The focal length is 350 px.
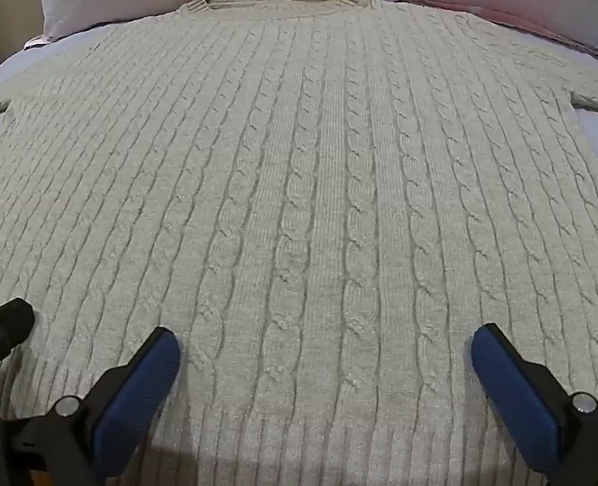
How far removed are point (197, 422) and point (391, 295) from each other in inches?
3.13

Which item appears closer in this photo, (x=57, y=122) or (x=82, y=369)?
(x=82, y=369)

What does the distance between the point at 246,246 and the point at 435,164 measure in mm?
98

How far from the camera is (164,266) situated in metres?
0.134

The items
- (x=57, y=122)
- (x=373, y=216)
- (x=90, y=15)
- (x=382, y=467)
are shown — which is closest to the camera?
(x=382, y=467)

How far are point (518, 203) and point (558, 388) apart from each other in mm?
105

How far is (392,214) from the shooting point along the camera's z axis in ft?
0.467

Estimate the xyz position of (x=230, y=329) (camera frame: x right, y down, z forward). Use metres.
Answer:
(-0.024, 0.030, 0.117)

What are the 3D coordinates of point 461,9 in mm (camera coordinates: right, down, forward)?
(194, -290, 326)

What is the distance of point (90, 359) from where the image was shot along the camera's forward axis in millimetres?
111

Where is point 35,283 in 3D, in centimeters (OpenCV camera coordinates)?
(-12.7, 2.0, 13.2)

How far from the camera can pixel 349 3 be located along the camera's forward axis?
318mm

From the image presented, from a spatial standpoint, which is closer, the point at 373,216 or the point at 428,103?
the point at 373,216

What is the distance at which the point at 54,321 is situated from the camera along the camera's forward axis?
0.120 metres

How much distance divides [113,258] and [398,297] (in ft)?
0.388

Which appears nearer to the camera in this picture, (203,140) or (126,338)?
(126,338)

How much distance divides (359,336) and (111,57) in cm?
34.9

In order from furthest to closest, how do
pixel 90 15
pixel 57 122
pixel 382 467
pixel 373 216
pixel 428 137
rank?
pixel 90 15 → pixel 57 122 → pixel 428 137 → pixel 373 216 → pixel 382 467

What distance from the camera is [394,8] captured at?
0.308m

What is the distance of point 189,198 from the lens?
0.509 feet

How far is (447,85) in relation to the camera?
0.682ft

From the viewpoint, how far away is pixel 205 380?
0.106m

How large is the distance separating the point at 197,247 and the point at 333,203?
2.35 inches
